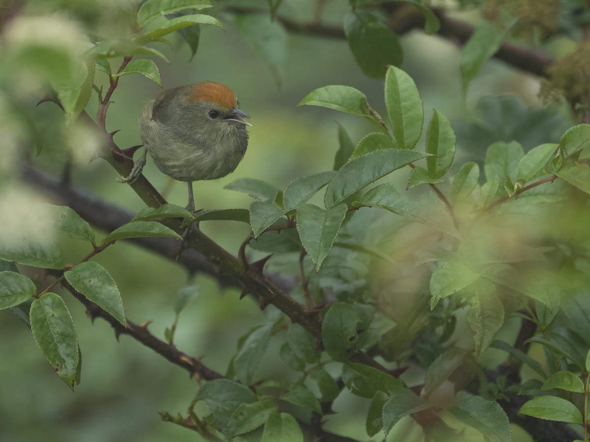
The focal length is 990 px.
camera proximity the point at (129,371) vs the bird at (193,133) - The bird at (193,133).
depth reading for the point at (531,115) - 50.4 cm.
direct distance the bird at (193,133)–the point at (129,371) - 22.3 cm.
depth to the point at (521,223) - 37.7 cm.
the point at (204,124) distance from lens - 49.2 cm.
